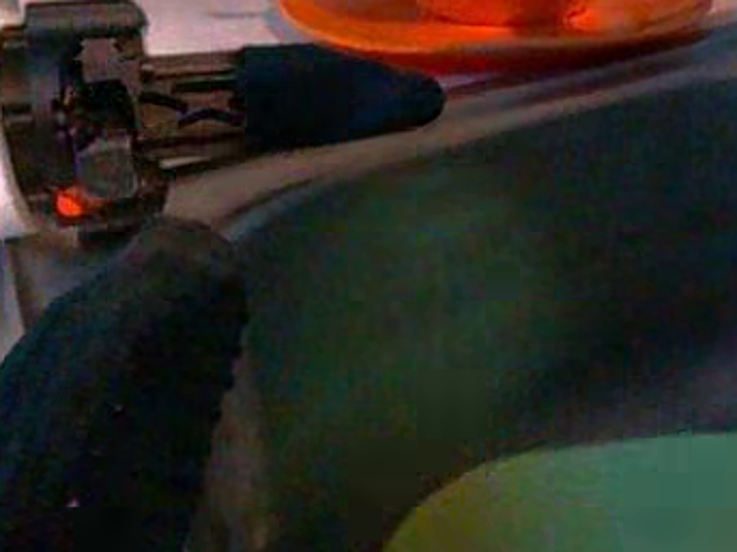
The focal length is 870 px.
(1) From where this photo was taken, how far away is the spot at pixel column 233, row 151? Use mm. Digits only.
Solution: 257
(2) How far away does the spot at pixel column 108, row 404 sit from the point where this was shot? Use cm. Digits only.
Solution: 7.3
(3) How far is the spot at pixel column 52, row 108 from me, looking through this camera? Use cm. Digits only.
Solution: 22.8
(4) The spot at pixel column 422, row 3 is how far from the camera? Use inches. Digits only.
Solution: 17.1
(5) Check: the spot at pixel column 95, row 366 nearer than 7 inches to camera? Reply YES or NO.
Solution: YES
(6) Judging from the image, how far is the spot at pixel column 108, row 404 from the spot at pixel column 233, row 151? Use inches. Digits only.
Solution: 7.5
